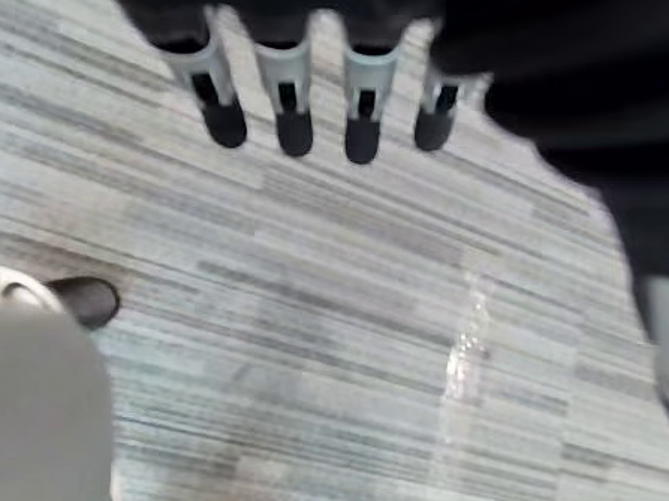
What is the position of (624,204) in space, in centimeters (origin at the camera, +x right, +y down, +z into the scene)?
(6.3, -1.0, 9.5)

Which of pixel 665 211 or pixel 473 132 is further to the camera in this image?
pixel 473 132

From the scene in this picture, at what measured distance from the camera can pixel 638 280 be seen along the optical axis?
0.113 metres

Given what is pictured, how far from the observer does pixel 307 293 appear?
1.920ft

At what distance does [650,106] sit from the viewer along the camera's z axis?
0.248 ft

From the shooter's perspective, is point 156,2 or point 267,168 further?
point 267,168

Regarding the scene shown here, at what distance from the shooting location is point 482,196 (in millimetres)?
657

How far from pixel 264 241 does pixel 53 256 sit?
0.232 meters

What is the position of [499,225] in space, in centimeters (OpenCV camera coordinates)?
(24.6, -3.8, 65.9)

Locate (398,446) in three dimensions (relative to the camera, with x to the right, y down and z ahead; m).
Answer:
(0.085, 0.258, 0.595)

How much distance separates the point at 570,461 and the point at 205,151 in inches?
26.63

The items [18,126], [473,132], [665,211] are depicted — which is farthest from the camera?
[473,132]

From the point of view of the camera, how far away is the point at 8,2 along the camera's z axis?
0.546 metres

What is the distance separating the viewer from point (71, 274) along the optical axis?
0.530 m

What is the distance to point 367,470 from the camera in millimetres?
583

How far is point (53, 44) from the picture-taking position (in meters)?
0.551

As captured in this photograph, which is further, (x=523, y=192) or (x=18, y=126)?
(x=523, y=192)

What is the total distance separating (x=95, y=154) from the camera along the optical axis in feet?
1.800

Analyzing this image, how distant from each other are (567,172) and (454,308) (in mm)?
552

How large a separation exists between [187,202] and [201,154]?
63 mm

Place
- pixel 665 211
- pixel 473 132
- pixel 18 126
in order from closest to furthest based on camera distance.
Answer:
pixel 665 211 → pixel 18 126 → pixel 473 132

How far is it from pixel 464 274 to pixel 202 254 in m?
0.357

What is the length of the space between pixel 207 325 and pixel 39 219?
0.721 feet
